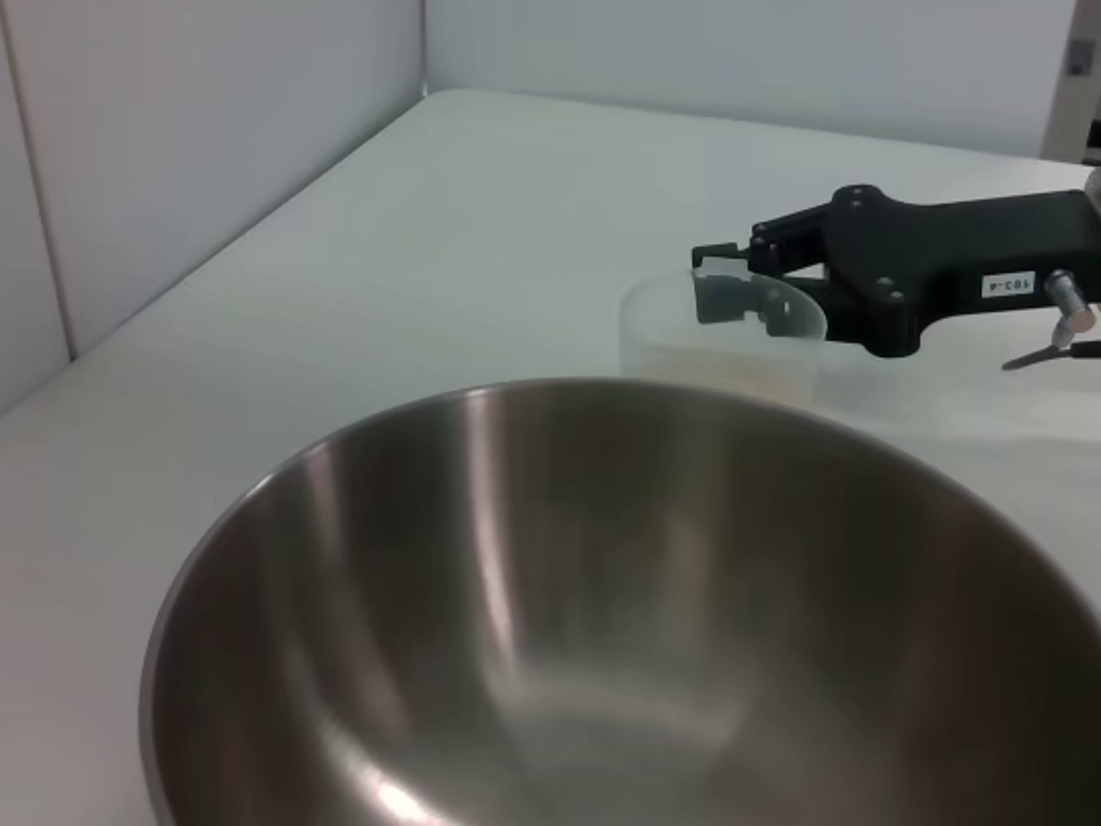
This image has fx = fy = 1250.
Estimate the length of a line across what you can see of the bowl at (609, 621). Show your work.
Actual span ~ 20.1 cm
Edge pixels: (167, 602), (1085, 602)
Span in the image = 1085 - 167 = 918 px
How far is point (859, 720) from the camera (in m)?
0.345
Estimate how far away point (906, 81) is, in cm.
74.7
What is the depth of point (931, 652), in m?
0.327
